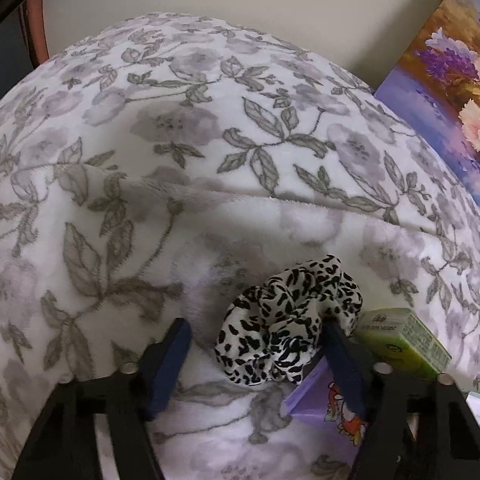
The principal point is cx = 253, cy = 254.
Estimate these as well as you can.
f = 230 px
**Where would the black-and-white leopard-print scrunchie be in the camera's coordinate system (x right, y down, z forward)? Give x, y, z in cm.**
(1.4, 2.8, 10.1)

